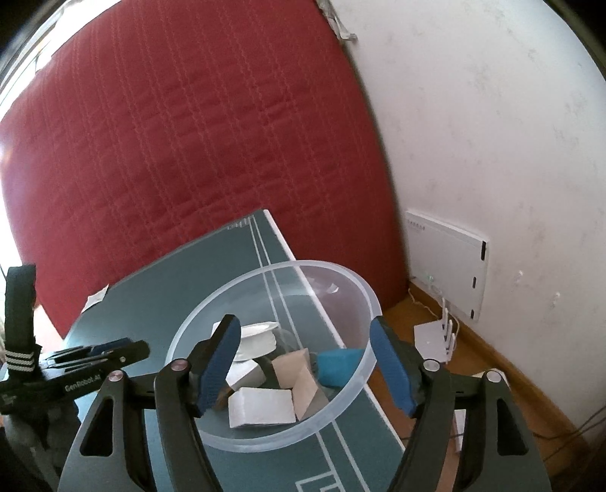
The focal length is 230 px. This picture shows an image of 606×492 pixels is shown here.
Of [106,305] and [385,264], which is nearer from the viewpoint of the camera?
[106,305]

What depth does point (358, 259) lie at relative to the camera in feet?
2.93

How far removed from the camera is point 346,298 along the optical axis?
22.0cm

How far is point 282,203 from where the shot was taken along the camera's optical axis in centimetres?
75.0

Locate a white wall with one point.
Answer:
[492, 114]

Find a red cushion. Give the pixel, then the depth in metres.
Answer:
(189, 133), 0.593 metres

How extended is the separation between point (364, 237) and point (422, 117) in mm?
488

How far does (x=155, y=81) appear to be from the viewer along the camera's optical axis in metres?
0.48

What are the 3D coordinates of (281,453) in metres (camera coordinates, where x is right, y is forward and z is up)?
(-0.017, 0.120, -0.139)

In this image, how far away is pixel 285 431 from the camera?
0.354 ft

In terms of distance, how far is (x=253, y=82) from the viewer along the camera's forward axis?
23.02 inches

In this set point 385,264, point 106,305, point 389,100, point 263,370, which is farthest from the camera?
point 385,264

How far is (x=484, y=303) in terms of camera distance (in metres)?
0.58

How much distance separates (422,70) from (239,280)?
0.67 m

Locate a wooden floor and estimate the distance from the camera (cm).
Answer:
(466, 354), 65.8 cm

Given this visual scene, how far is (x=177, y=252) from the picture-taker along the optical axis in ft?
2.15

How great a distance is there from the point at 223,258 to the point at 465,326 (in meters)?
0.83

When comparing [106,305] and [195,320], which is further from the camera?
[106,305]

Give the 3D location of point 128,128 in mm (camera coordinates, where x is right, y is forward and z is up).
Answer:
(-582, 516, 416)

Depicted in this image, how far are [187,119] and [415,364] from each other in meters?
0.80
